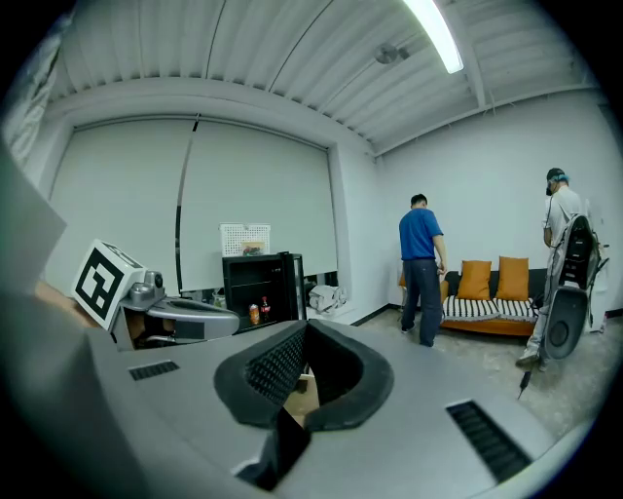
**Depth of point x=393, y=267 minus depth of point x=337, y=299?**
Roughly 0.69 meters

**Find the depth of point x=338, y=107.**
Roughly 1.52 meters

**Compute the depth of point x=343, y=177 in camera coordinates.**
Roughly 1.87 meters

